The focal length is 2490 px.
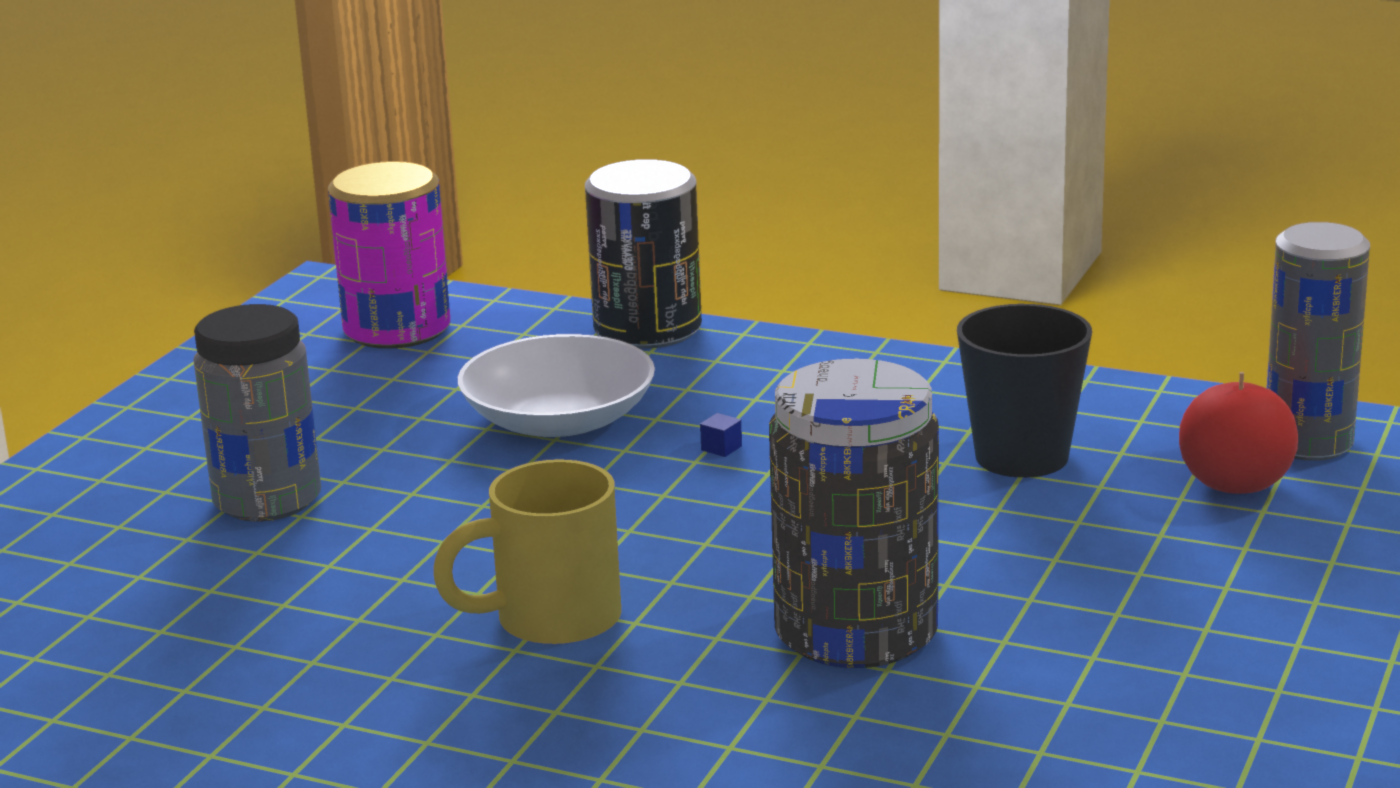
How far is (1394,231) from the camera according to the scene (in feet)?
14.115

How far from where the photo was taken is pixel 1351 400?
1463 millimetres

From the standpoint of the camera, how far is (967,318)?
1478 mm

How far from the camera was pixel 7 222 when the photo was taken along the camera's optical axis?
15.096 ft

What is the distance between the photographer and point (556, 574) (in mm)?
1295

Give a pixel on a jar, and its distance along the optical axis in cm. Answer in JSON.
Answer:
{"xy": [854, 512], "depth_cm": 123.4}

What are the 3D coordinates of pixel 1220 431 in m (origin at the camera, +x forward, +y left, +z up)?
(1.408, -0.295, -0.021)

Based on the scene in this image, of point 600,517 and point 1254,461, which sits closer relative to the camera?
point 600,517

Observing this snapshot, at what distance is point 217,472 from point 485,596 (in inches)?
8.66

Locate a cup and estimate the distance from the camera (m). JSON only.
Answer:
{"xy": [1023, 387], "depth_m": 1.435}

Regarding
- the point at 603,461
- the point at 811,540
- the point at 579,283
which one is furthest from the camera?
the point at 579,283

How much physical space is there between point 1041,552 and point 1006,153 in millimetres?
2658

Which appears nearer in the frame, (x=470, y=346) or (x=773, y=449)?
(x=773, y=449)

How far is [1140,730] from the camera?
47.85 inches

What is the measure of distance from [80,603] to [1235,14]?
454.4cm

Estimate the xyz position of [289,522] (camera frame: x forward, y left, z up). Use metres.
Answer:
(1.452, 0.240, -0.075)

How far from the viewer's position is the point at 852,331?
3991 millimetres

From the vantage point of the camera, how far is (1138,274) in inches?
164.02

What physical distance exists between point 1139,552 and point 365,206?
0.570 m
